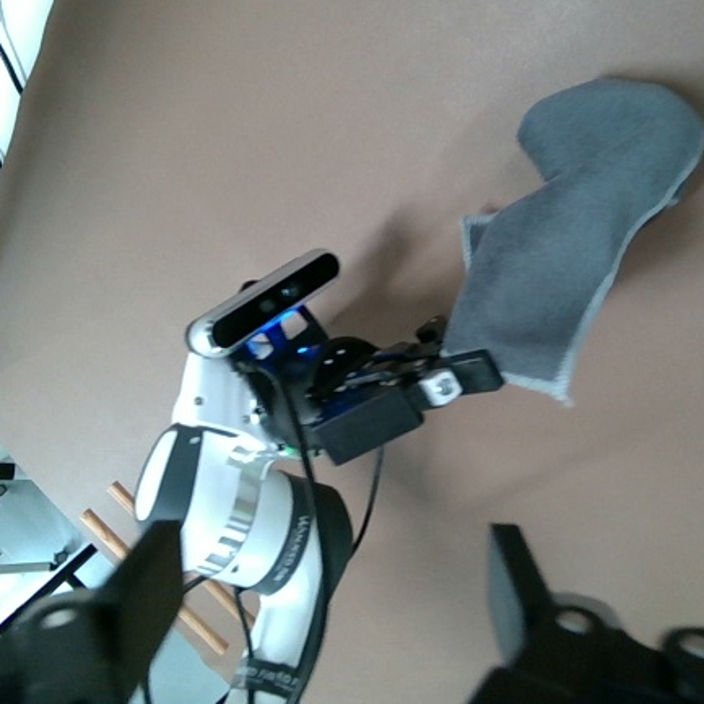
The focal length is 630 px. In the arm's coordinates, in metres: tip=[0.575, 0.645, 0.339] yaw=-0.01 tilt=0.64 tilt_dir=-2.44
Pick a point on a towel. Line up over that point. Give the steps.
Towel: pixel (584, 231)
Where the gripper would land: (566, 239)
Error right in the image ≈ 0.008 m
Error up in the image ≈ 0.004 m
Image right, in the arm's axes = (cos(yaw), sin(yaw)) = (cos(-0.01), sin(-0.01)) = (1.000, -0.010)
Image up, in the arm's axes = (-sin(yaw), cos(yaw)) = (0.010, 1.000)
Move = error right × image right + error up × image up = 0.008 × (1.000, -0.010) + 0.004 × (0.010, 1.000) = (0.008, 0.004) m
Goal = tip + move = (0.575, 0.645) + (0.008, 0.004) = (0.583, 0.649) m
Length of the move = √(0.008² + 0.004²) = 0.009 m
Lined up before moving (within 0.02 m)? 0.009 < 0.02, so yes
